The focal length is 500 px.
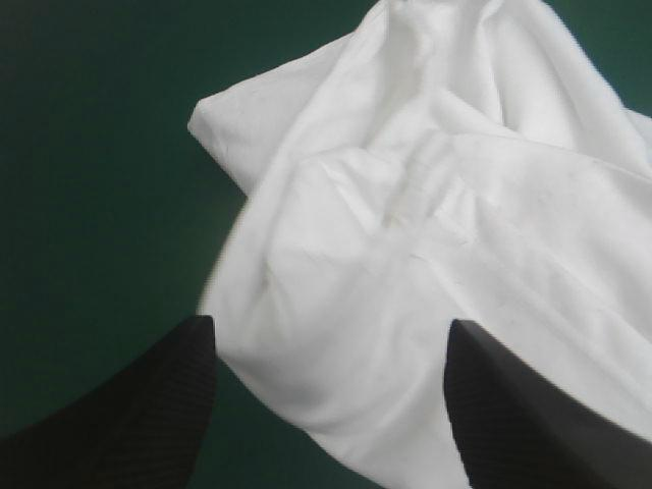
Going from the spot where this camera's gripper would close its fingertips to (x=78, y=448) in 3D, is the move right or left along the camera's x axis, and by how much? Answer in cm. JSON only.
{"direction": "left", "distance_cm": 3.4}

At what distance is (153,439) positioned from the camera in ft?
0.274

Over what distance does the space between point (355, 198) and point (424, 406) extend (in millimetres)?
99

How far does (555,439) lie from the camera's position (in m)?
0.072

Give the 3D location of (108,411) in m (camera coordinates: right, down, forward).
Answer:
(-0.033, 0.029, 0.078)

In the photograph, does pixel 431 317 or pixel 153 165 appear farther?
pixel 153 165

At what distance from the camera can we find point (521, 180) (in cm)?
24.0

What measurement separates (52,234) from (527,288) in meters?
0.282

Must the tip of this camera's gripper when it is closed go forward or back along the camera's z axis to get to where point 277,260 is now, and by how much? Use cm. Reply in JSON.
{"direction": "forward", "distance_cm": 10.4}

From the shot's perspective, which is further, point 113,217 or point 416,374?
point 113,217

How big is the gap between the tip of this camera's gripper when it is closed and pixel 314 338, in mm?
99

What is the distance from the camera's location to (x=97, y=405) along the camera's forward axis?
80mm

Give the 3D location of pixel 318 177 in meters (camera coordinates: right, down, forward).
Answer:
(-0.003, -0.020, 0.238)

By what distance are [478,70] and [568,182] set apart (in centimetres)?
7.0

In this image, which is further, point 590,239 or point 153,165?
point 153,165

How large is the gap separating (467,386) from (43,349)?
0.930 ft

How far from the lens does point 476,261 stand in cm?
23.8

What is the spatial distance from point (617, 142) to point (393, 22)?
12.5 centimetres

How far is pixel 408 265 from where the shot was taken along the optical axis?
0.235m

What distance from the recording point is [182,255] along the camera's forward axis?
290mm

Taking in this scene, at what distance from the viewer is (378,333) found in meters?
0.228

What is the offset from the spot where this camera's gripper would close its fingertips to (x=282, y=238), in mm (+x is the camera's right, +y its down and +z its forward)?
(-21, -24, 108)

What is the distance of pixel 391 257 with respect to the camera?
0.769 ft

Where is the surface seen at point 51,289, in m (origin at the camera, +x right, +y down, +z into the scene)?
(-0.168, 0.042, 0.313)

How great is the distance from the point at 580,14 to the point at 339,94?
0.416ft
